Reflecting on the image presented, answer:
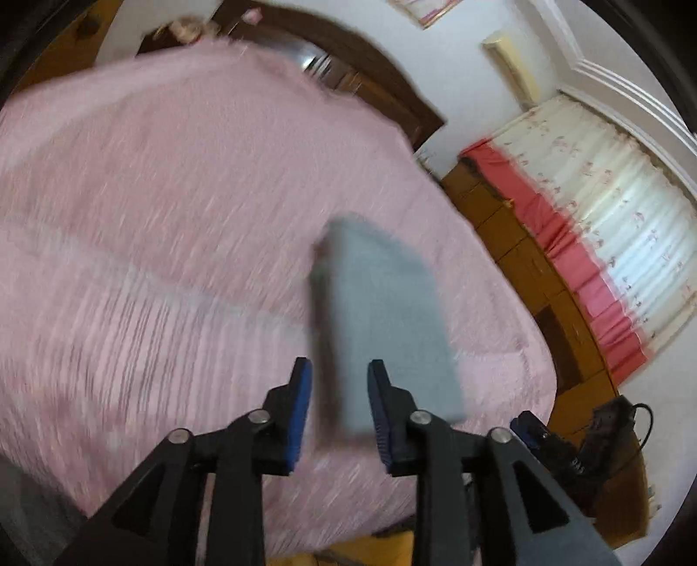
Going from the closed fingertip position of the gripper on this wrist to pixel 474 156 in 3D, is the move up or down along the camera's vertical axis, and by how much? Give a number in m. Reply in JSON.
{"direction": "up", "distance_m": 1.660}

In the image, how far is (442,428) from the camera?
76 millimetres

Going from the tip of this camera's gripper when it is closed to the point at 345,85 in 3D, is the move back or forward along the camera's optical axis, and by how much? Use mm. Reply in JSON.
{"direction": "forward", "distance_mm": 1706}

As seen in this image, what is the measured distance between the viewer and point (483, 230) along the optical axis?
2242 mm

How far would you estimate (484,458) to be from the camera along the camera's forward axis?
0.07m

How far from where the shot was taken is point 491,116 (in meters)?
2.23

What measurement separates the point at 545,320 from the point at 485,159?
6.308ft

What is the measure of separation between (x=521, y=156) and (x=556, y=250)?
1.24 metres

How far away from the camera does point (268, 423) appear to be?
0.264 feet

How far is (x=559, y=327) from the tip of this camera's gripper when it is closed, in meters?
2.14

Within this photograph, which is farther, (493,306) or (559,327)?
(559,327)

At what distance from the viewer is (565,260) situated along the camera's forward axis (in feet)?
5.64

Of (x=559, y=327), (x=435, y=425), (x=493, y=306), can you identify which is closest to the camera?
(x=435, y=425)

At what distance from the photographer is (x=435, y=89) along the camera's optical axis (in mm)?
1993

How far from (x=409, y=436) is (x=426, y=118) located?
294.4cm

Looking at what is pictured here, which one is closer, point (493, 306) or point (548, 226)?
point (493, 306)

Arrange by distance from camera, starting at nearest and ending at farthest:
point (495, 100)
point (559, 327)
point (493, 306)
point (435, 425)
point (435, 425), point (493, 306), point (559, 327), point (495, 100)

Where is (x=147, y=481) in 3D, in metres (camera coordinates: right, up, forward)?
(-0.056, -0.055, 0.050)

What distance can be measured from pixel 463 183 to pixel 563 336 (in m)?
1.93

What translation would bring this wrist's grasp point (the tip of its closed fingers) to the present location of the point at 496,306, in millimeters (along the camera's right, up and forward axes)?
(440, 11, 524)

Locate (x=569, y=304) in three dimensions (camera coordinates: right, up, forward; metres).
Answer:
(1.734, -0.054, 1.467)

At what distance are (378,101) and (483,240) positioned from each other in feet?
5.36

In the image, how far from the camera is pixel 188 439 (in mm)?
69

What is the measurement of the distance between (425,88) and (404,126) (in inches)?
20.39

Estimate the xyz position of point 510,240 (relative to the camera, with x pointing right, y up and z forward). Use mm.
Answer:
(1523, 504, 1986)

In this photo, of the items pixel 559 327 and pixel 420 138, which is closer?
pixel 559 327

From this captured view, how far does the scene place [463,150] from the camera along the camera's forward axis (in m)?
2.56
